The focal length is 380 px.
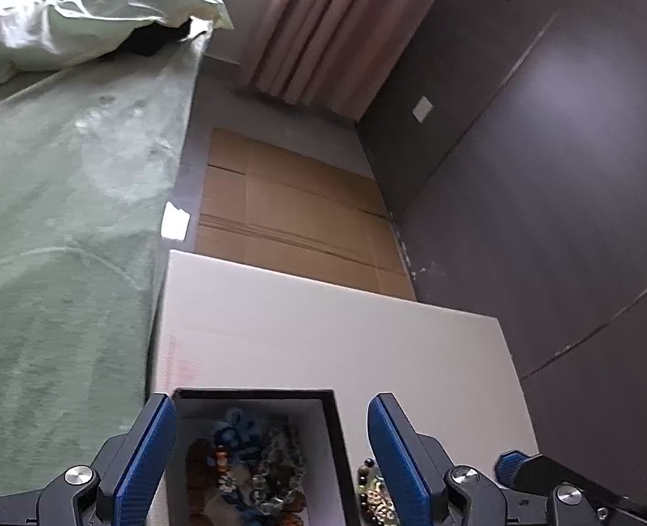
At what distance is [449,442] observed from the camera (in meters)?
0.334

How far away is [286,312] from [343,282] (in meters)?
0.753

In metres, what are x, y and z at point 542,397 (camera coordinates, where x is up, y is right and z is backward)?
(-0.279, 0.501, -0.717)

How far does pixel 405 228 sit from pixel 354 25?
2.788 ft

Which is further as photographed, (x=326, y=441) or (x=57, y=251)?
(x=57, y=251)

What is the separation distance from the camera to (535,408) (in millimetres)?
722

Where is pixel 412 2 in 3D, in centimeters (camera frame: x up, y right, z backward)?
(109.2, 41.0, -130.2)

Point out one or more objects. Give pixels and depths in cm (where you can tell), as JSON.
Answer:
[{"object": "dark wall panel", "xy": [577, 166], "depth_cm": 75.5}, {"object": "black open box", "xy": [266, 489], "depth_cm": 20.5}, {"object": "beaded bracelet", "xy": [375, 498]}, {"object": "white tabletop", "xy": [328, 328], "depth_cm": 34.9}]

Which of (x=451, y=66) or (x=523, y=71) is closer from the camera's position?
(x=523, y=71)

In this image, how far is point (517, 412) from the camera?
0.409 metres

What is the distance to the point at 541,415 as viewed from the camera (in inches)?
27.65

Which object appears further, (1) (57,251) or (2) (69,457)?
(1) (57,251)

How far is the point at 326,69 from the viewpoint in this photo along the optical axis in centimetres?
147.7

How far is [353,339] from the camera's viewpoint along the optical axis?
356mm

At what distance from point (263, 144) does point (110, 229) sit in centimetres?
113.5

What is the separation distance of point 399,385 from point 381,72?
1.547 meters

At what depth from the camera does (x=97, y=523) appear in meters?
0.054

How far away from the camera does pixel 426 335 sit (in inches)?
16.28
